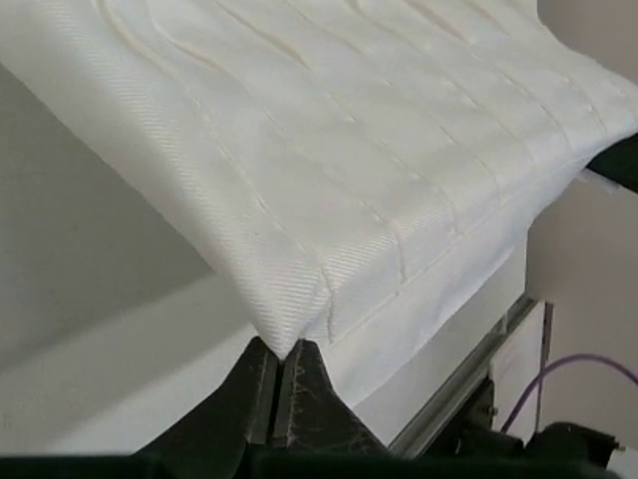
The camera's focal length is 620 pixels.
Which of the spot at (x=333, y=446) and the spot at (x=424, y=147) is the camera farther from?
the spot at (x=424, y=147)

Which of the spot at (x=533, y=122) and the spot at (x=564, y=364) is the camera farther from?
the spot at (x=564, y=364)

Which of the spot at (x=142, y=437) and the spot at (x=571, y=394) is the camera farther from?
the spot at (x=571, y=394)

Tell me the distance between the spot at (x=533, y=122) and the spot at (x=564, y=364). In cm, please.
68.6cm

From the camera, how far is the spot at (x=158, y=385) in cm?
29.0cm

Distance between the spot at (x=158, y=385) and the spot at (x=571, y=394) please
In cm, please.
75.4cm

